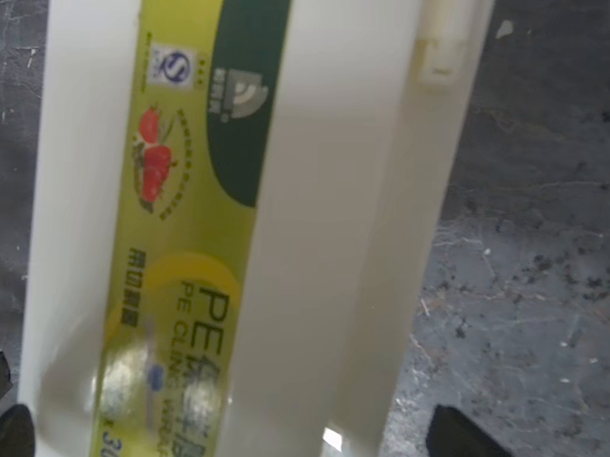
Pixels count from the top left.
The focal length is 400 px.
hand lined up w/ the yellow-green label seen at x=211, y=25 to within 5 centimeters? Nope.
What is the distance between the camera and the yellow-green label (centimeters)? 7.5
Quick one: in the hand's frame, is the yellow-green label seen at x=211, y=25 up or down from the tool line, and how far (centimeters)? 8.1 up
